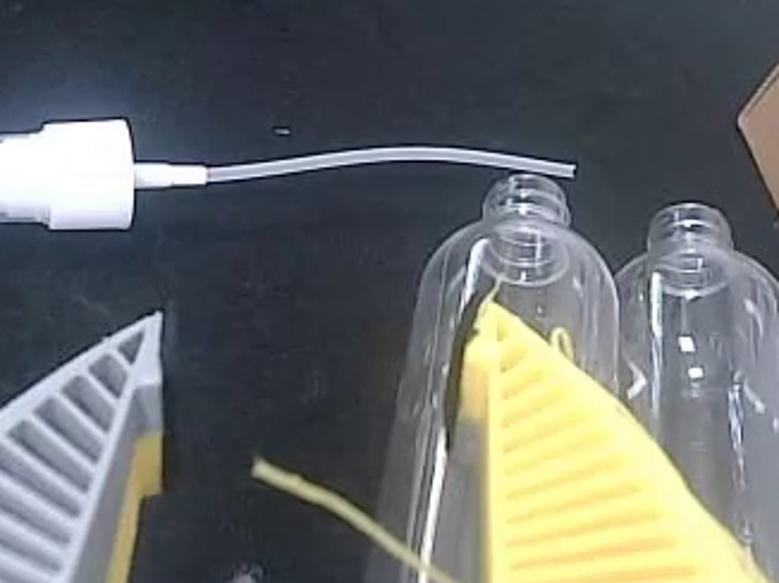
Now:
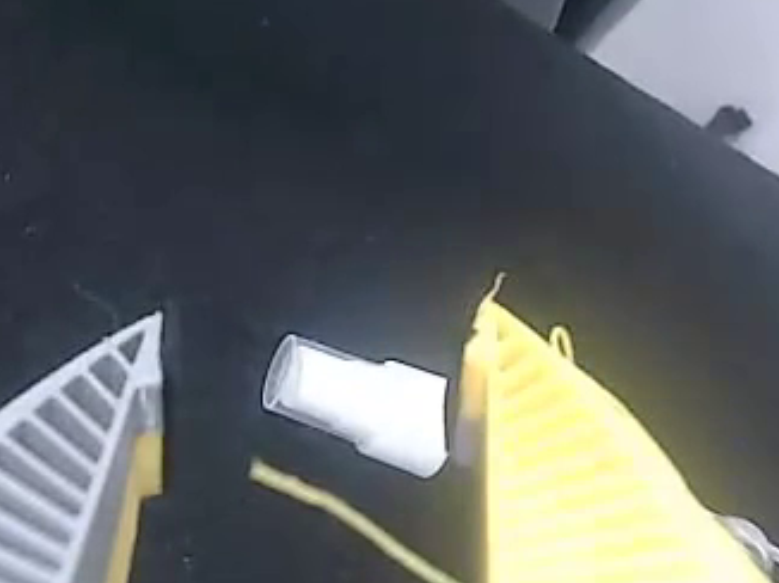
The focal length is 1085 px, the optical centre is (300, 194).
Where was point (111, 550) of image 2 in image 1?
on the gripper
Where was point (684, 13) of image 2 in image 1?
out of view
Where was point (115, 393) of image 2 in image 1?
on the gripper
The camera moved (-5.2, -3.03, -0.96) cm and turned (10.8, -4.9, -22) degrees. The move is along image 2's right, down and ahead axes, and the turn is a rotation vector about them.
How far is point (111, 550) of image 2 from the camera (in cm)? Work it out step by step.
Same point in image 1: it moves with the camera, so can't triangulate
Estimated depth ~ 10.4 cm
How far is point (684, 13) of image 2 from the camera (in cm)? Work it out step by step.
Same point in image 1: out of view, so can't triangulate
Estimated depth ~ 196.6 cm
